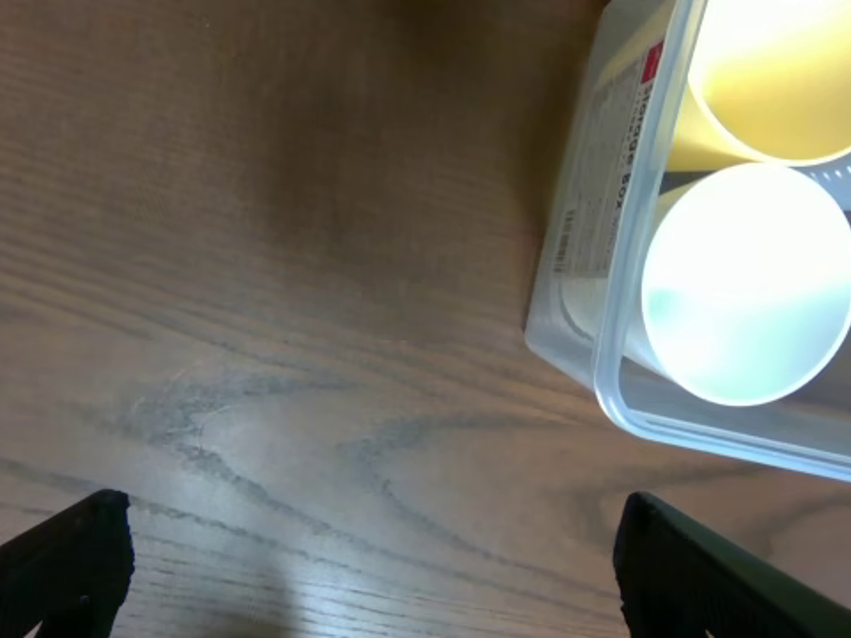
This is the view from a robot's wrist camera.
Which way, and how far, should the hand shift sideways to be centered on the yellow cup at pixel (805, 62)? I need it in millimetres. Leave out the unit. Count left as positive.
-154

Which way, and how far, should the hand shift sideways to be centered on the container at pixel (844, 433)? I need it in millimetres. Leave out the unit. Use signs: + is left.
-247

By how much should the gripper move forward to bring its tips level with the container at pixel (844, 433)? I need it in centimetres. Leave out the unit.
17.0

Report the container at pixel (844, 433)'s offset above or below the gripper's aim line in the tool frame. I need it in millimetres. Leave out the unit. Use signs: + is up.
-107

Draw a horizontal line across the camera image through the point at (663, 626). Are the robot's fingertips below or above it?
Above

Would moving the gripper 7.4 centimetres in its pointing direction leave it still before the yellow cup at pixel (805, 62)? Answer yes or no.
Yes

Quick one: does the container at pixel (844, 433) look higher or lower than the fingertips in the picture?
Higher

